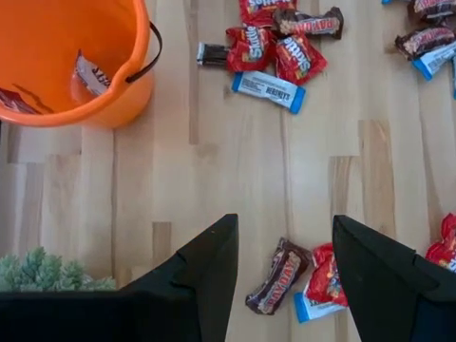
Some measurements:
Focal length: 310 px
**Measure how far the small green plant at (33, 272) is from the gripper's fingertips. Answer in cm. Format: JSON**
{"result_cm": 28.9}

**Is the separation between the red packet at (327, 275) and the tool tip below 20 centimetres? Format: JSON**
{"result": false}

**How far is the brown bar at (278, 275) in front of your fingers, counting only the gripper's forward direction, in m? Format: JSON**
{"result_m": 0.198}

